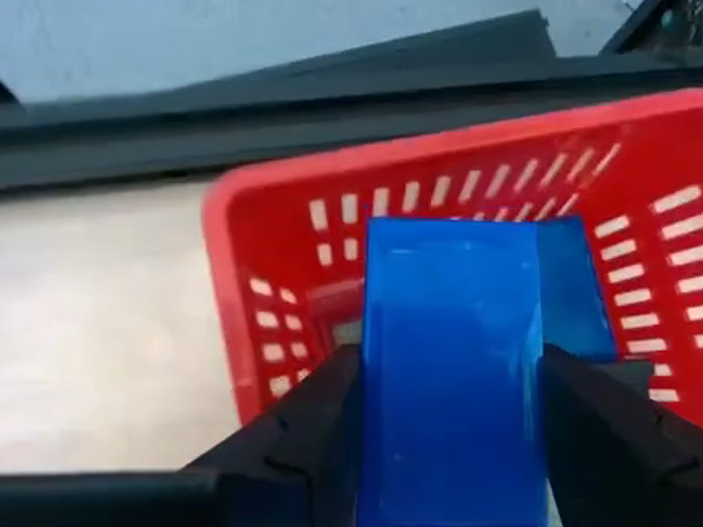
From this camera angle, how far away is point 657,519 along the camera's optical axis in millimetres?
57

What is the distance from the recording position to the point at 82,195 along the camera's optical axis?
0.519 ft

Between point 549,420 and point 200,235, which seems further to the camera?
point 200,235

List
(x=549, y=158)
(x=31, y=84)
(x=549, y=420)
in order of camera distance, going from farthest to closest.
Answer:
(x=31, y=84) > (x=549, y=158) > (x=549, y=420)

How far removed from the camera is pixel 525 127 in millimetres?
105

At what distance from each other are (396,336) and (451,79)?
0.087m

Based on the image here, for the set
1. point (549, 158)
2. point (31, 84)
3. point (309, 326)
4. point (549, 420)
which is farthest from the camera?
point (31, 84)

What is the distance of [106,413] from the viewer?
14.8 centimetres

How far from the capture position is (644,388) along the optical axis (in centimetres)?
12.4

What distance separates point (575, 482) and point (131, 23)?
46.47 inches

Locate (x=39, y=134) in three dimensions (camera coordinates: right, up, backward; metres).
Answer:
(-0.082, 0.034, -0.145)

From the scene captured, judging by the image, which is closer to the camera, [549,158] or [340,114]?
[549,158]

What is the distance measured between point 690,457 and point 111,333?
142mm

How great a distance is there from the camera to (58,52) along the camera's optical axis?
3.389 ft

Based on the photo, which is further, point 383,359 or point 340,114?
point 340,114

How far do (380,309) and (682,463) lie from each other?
0.184 feet

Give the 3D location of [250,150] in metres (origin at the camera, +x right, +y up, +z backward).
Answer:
(-0.027, 0.031, -0.146)

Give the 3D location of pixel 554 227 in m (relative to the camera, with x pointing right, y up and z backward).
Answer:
(0.058, 0.010, -0.144)

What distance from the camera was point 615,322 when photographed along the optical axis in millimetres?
140

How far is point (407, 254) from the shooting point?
10.3cm

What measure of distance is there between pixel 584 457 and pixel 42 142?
0.492 ft

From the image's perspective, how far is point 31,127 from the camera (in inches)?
5.65

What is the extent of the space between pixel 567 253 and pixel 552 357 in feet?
0.181
